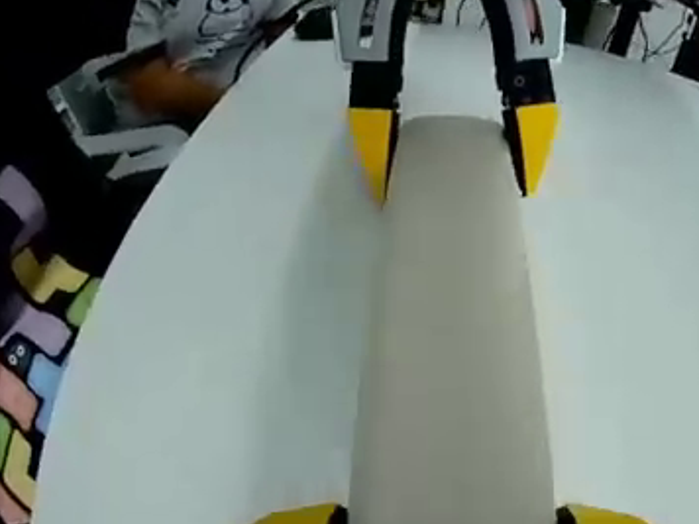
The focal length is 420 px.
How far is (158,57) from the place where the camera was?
59.9cm

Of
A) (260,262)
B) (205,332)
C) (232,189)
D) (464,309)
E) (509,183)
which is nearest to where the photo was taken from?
(464,309)

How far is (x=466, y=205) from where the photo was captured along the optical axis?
6.50 inches

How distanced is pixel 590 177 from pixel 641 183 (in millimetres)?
46

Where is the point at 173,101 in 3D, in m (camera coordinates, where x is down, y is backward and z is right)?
(-0.289, -0.655, -0.326)

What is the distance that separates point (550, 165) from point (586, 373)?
0.536 ft

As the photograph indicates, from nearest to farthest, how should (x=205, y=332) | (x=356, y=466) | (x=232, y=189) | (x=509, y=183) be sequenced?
(x=356, y=466) → (x=509, y=183) → (x=205, y=332) → (x=232, y=189)

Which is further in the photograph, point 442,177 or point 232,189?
point 232,189

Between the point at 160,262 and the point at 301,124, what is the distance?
0.154 metres

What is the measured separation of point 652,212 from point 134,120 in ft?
2.501

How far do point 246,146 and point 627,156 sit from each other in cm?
30.1

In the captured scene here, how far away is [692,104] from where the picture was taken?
36.4 cm

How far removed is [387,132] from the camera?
19.2 cm

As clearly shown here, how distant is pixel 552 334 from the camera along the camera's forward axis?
0.175 m

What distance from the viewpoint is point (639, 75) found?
0.407m

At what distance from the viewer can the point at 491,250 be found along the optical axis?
5.82 inches

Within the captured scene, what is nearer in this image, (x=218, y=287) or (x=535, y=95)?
(x=535, y=95)

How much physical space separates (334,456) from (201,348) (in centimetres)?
8.5

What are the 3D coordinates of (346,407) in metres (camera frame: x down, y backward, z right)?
(0.059, -0.164, -0.003)

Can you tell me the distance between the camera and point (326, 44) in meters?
0.452

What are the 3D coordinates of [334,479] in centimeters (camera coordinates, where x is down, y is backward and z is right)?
(8.2, -14.4, -0.9)

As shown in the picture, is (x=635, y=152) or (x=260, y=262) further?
(x=635, y=152)

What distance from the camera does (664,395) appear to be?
14.5 cm
